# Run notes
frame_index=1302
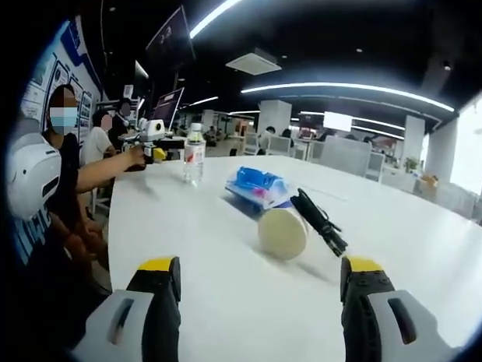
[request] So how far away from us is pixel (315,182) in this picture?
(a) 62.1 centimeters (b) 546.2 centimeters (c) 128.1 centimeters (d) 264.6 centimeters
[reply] a
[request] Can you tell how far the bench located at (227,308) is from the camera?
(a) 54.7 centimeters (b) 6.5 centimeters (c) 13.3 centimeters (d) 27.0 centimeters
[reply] c
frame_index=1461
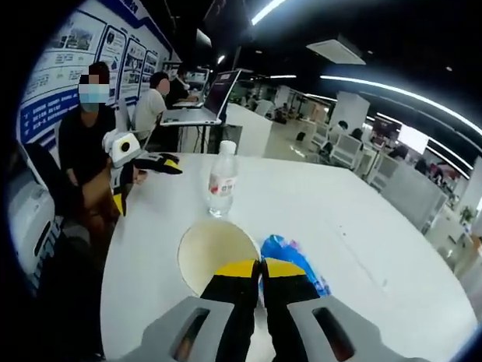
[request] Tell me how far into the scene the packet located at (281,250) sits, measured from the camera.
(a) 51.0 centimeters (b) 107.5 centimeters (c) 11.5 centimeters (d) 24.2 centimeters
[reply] d
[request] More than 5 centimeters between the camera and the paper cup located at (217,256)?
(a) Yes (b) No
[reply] a
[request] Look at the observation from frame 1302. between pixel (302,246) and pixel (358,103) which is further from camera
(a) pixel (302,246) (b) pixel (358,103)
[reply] b
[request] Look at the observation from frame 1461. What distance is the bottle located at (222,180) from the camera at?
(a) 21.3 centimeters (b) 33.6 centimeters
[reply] b
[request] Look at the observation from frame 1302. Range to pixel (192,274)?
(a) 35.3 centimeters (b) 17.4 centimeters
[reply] b
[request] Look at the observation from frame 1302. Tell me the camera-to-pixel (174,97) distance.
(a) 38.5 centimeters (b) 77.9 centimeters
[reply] b
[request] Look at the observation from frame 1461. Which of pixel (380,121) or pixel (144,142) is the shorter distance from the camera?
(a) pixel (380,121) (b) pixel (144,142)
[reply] b
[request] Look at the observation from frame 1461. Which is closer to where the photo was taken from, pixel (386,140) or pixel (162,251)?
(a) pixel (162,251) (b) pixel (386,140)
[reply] a
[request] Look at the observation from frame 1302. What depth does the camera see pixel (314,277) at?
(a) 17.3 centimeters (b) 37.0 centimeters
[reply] a
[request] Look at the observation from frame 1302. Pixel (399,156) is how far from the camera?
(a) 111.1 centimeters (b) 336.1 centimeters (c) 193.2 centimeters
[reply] b
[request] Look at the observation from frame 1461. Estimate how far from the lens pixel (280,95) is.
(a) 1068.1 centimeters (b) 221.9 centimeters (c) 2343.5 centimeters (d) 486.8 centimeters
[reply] d
